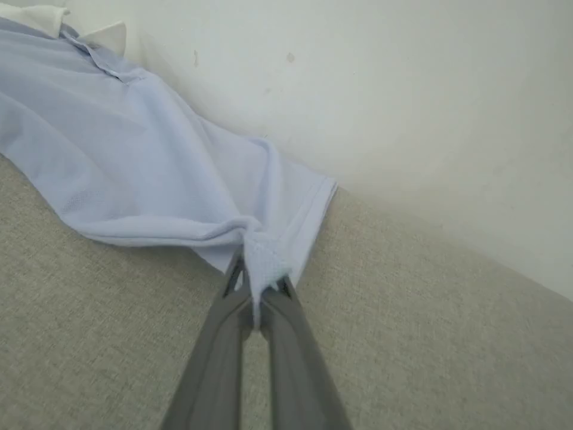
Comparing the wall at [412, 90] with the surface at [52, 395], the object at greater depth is the wall at [412, 90].
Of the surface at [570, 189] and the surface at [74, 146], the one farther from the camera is the surface at [570, 189].
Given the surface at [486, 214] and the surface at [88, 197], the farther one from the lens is the surface at [486, 214].
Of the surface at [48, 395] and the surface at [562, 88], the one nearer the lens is the surface at [48, 395].
